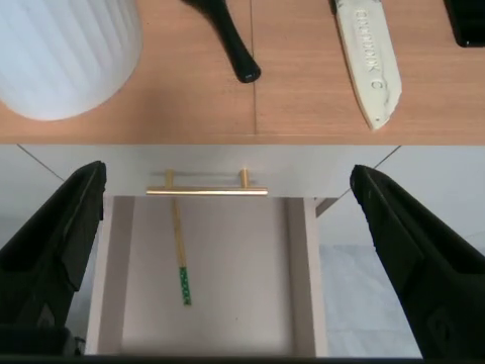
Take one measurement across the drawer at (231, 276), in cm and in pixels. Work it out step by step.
Actual size ≈ 35.4 cm
Endpoints: (94, 275), (320, 277)
Size in pixels = sqrt((320 - 94)^2 + (277 - 275)^2) = 226 px
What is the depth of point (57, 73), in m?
0.240
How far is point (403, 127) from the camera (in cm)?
29.7
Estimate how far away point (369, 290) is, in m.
0.958
